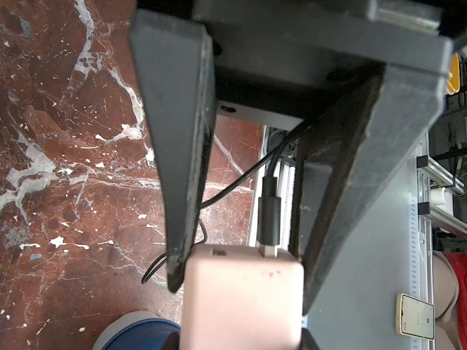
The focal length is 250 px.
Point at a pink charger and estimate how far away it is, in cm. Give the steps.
Pixel: (242, 303)
Opposite edges: (181, 322), (300, 328)
Size in pixels = √((300 - 181)² + (328 - 322)²) = 119 px
Actual size ≈ 3.9 cm
Depth = focal length × actual size / size in pixels = 250 × 3.9 / 119 = 8.2 cm
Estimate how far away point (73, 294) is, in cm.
24.0
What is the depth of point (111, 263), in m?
0.26
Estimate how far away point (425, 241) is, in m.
0.65
